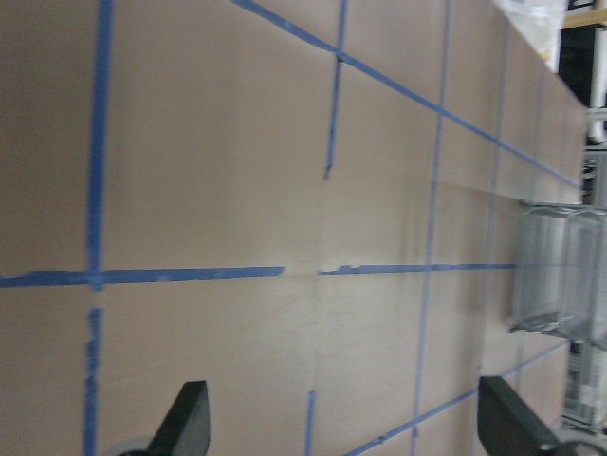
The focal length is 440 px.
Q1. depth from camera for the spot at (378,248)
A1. 0.566 metres

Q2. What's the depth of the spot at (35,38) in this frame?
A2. 0.268 metres

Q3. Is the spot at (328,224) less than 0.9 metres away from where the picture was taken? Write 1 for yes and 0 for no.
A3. 1

